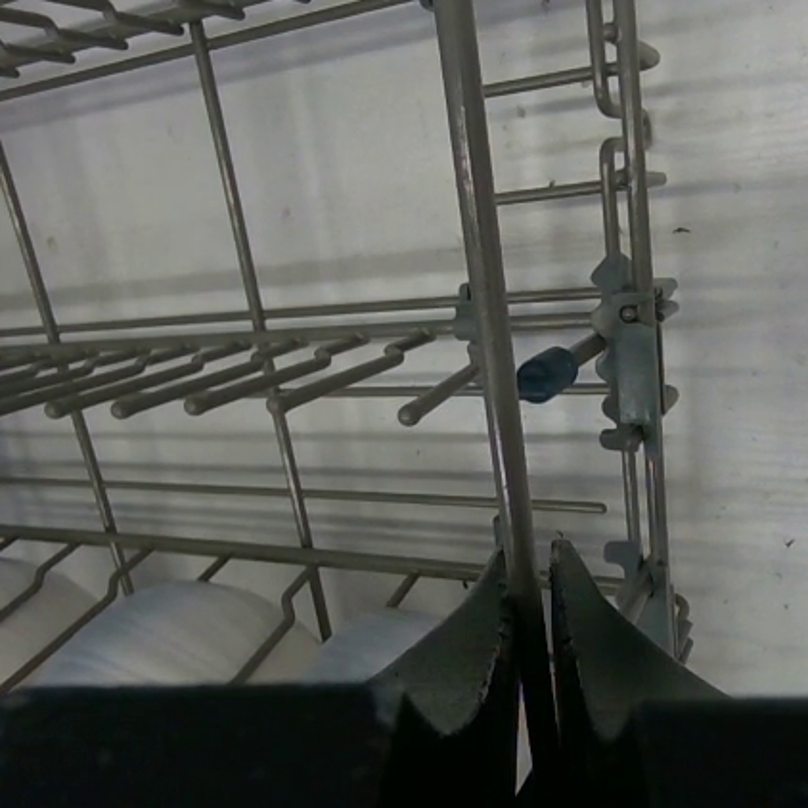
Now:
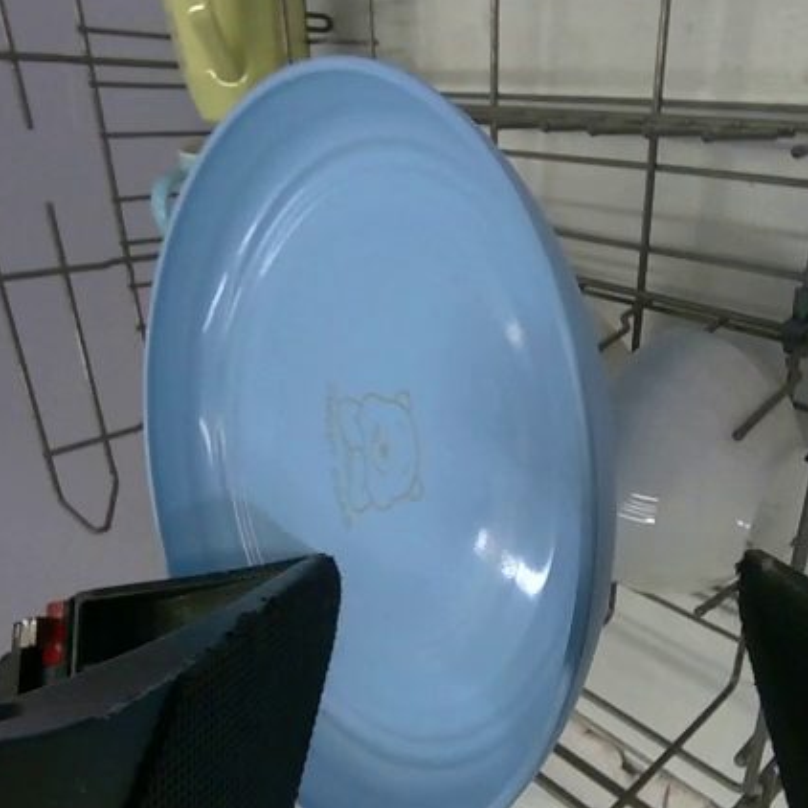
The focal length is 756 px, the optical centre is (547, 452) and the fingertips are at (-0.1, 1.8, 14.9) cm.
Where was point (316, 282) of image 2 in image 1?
out of view
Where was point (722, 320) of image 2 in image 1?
[419, 571]
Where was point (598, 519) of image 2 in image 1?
out of view
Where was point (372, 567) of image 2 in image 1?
out of view
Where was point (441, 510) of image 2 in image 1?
out of view
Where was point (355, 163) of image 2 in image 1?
out of view
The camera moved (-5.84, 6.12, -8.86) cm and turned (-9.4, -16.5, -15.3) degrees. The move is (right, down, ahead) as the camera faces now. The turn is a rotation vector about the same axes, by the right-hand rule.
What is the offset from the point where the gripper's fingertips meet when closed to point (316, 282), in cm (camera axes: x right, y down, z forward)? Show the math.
In image 1: out of view, so can't triangulate
Estimated depth ≈ 21.4 cm
Right of the camera = (x − centre x) × depth ÷ focal length = (316 − 547) × 21.4 ÷ 756 = -6.5 cm
Down from the camera = (y − centre y) × depth ÷ focal length = (282 − 452) × 21.4 ÷ 756 = -4.8 cm
Offset = (right, down, depth) − fingertips = (-6.5, -4.8, 21.4) − (-0.1, 1.8, 14.9) = (-6.4, -6.6, 6.5) cm
Between the fingers? no
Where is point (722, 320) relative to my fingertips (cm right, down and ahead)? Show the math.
In image 1: (419, 571)
Lens distortion: small
With the camera's turn undone = (419, 571) rotated by (9.4, 16.5, 15.3) degrees = (627, 438)
Parallax in y = 438 − 320 = 118 px
Pixels from centre = 438 − 452 = -14 px
Depth = (focal length × move down − pixels from centre × move ahead) ÷ parallax = (756 × 6.12 − (-14) × (-8.86)) ÷ 118 = (4626.72 − 124.04) ÷ 118 = 4502.68 ÷ 118 = 38.2 cm
Right of the camera = (x − centre x) × depth ÷ focal length = (722 − 547) × 38.2 ÷ 756 = 8.8 cm
Down from the camera = (y − centre y) × depth ÷ focal length = (320 − 452) × 38.2 ÷ 756 = -6.7 cm
Offset = (right, down, depth) − fingertips = (8.8, -6.7, 38.2) − (-0.1, 1.8, 14.9) = (8.9, -8.5, 23.3) cm
Between the fingers? no
